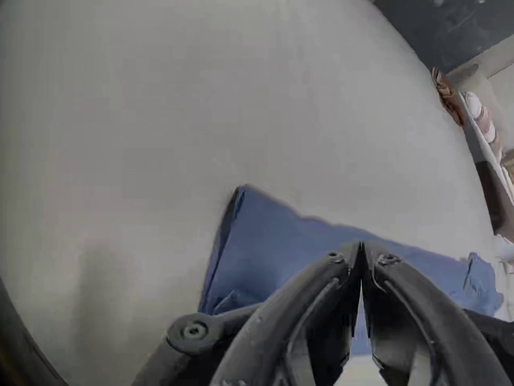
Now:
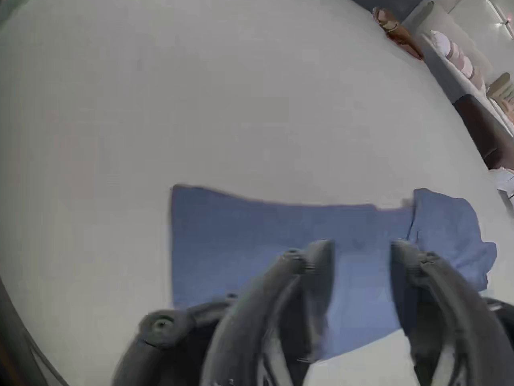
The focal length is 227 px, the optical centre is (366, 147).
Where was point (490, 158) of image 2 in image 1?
[494, 224]
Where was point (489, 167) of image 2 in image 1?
[494, 233]
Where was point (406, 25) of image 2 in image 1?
[446, 78]
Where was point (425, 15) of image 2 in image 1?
[467, 75]
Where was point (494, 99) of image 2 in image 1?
[506, 167]
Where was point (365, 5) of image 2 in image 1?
[416, 50]
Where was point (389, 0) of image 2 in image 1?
[437, 52]
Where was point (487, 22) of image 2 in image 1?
out of view
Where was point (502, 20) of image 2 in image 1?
out of view
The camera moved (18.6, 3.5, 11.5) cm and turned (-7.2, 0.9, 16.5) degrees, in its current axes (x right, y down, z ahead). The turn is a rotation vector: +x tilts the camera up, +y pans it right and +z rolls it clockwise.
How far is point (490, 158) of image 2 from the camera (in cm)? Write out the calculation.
Same point in image 1: (494, 224)
Lens distortion: too large to triangulate
Estimated depth ≈ 167.7 cm
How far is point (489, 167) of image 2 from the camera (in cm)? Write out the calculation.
Same point in image 1: (494, 233)
Lens distortion: too large to triangulate
Estimated depth ≈ 169.6 cm
